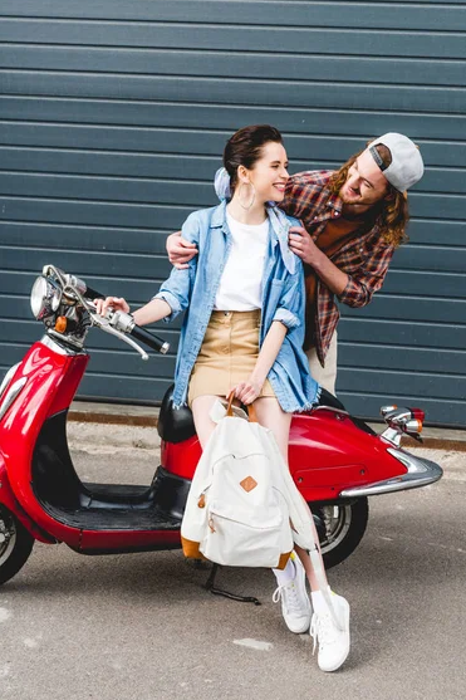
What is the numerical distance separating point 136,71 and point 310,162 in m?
1.12

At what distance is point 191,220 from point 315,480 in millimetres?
1086

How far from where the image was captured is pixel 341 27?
20.1 feet

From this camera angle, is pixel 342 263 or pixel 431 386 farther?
pixel 431 386

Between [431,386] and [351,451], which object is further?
[431,386]

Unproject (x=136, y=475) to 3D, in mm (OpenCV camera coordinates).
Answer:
(-498, 647, 5697)

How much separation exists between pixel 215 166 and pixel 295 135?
1.61ft

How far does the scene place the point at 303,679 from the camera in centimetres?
365

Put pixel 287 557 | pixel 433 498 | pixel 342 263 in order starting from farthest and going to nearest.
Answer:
pixel 433 498
pixel 342 263
pixel 287 557

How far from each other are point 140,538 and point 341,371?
257cm

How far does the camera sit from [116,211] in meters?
6.43

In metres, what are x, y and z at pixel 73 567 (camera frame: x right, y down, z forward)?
(-0.65, 0.88, 4.48)

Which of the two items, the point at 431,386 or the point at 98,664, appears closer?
the point at 98,664

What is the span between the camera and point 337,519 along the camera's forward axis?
14.8 ft

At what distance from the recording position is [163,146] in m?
6.34

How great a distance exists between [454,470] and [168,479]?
2.33 metres

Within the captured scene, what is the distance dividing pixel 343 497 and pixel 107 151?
3002 millimetres

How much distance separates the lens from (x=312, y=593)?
3.80m

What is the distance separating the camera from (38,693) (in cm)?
350

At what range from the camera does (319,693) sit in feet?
11.7

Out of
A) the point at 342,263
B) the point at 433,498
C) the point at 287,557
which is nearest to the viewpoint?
the point at 287,557

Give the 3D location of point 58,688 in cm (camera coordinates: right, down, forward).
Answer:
(-56, 108, 353)

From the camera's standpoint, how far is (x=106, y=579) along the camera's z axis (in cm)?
438
